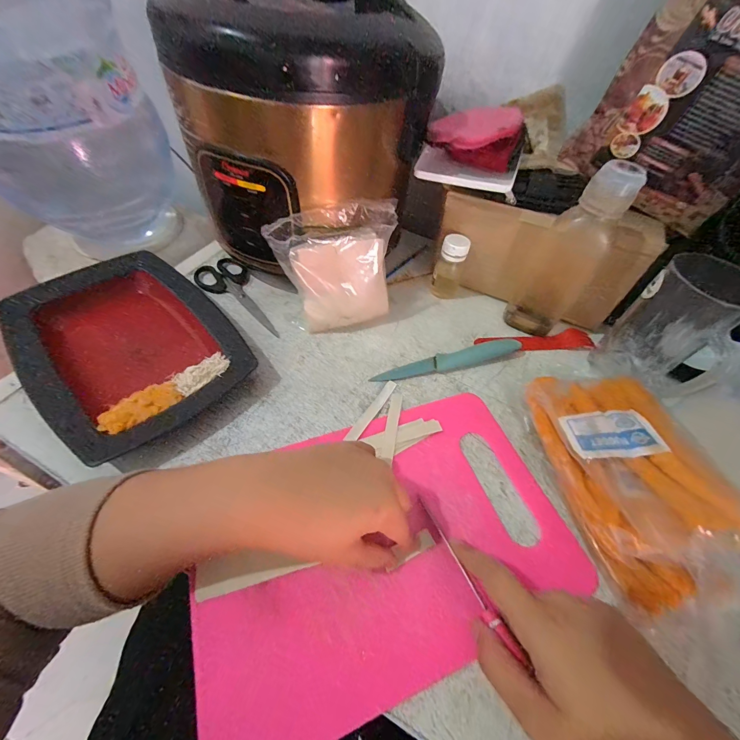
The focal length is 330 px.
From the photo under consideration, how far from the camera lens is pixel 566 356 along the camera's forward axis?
0.401 m

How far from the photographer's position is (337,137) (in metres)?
0.349

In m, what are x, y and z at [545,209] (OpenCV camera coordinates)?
(0.193, -0.176, 0.364)

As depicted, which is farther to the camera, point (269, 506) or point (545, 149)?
point (545, 149)

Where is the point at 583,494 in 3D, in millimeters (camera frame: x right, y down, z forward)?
(171, 100, 267)

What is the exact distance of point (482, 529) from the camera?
27.8 cm

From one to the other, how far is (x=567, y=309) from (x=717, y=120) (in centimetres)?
19.3

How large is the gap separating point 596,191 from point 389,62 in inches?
8.59

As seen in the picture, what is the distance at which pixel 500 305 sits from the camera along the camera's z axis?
1.484ft

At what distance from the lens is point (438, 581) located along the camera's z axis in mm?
252

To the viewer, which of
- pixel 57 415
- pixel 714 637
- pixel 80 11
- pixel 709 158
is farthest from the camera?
pixel 80 11

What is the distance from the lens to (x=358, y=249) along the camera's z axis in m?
0.340

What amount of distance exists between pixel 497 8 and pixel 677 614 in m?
0.614

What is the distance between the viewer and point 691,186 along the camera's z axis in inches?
12.96

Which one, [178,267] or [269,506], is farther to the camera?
[178,267]

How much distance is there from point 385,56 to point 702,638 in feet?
1.694

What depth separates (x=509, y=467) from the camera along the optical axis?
314 mm

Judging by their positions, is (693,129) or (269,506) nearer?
(269,506)

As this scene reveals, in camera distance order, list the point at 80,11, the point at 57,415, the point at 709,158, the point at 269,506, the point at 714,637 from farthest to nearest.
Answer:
1. the point at 80,11
2. the point at 709,158
3. the point at 57,415
4. the point at 714,637
5. the point at 269,506

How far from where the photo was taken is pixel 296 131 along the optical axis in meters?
0.339

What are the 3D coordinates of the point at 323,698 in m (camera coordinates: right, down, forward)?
(-0.030, 0.209, 0.211)

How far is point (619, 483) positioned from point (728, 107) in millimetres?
336

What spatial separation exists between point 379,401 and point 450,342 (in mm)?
126
